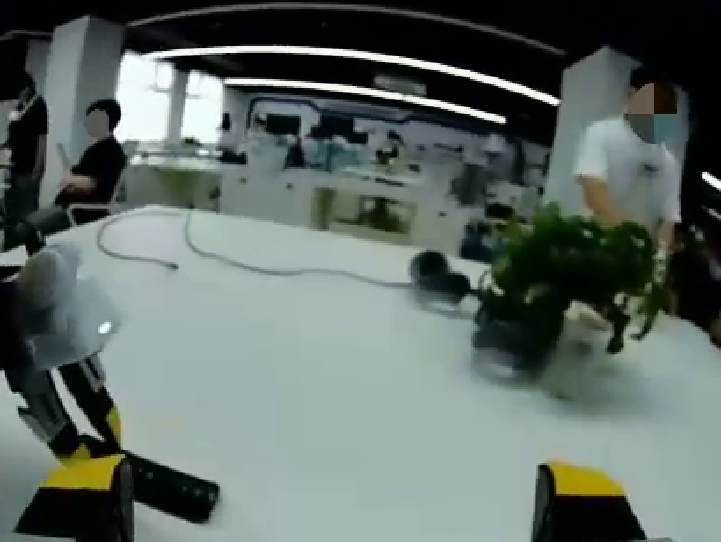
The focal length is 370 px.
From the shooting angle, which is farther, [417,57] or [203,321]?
[417,57]

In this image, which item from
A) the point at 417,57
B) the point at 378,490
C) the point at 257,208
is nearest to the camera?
the point at 378,490

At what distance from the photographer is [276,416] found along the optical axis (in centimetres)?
37.2

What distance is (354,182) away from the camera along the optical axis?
9.268 feet

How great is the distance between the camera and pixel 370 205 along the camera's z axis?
313.8 cm

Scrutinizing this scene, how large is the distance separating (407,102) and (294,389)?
14.827ft

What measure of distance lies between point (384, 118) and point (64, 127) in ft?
11.872

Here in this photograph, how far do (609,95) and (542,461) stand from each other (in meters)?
2.967

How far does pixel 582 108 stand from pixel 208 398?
11.203ft

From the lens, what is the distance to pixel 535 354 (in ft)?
1.742

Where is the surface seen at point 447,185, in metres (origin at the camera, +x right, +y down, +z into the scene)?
(0.812, -0.790, 3.332)

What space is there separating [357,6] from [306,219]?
85.92 inches

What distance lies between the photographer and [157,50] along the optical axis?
11.601 ft

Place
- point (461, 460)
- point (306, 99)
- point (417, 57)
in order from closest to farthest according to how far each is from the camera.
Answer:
point (461, 460) < point (417, 57) < point (306, 99)

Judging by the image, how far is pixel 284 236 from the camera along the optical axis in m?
1.075

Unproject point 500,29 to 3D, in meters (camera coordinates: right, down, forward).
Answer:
(1.362, -2.281, 2.800)

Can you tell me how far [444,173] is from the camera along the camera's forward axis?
3465mm

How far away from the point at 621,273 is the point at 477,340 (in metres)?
0.264

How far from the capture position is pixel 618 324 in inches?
19.90

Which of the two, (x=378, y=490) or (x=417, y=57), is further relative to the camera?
(x=417, y=57)

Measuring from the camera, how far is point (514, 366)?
1.761ft

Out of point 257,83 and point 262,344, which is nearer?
point 262,344

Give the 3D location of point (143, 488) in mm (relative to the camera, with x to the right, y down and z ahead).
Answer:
(-175, 179, 229)
